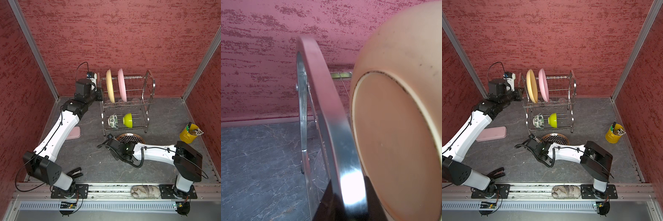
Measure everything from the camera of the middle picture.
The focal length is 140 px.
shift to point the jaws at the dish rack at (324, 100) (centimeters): left by 1, up by 5
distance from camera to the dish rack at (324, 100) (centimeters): 8
